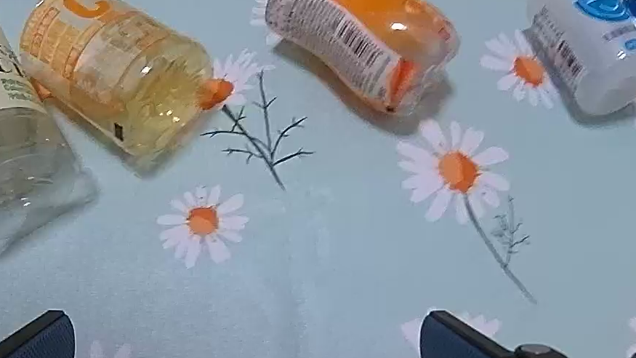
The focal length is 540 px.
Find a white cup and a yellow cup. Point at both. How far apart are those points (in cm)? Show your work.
White cup: at (588, 46), depth: about 24.8 cm
Yellow cup: at (112, 68), depth: about 22.8 cm
Gap in the image plane: about 24.9 cm
Depth gap = 24.8 - 22.8 = 2.0 cm
Total distance = sqrt(gap in the image plane^2 + depth gap^2) = sqrt(24.9^2 + 2.0^2) = 25.0 cm
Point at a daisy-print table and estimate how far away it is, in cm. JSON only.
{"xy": [308, 250], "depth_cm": 24.5}
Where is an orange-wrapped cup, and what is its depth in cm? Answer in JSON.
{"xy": [363, 32], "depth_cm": 24.0}
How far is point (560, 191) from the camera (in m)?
0.26
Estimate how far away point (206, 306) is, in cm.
23.2
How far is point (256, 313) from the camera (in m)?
0.23
